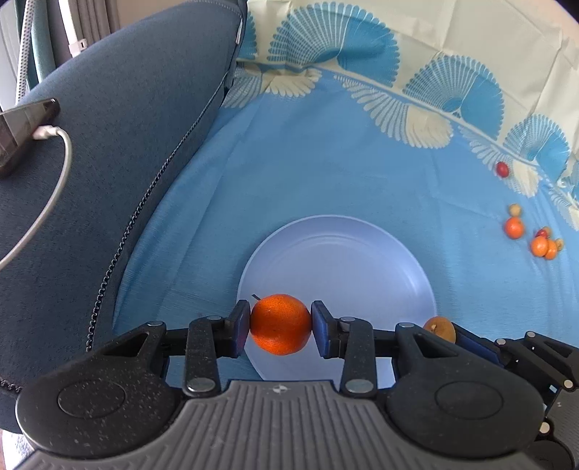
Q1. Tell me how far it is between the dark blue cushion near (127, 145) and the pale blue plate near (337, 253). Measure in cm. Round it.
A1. approx 23 centimetres

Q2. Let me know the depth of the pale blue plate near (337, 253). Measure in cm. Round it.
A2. 27 centimetres, roughly.

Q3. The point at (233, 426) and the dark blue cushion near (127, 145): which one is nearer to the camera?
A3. The point at (233, 426) sits closer.

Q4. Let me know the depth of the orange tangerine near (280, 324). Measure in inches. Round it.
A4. Looks like 5 inches.

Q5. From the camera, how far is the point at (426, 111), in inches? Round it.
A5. Around 18 inches.

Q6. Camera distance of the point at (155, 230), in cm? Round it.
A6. I'd say 26 centimetres.

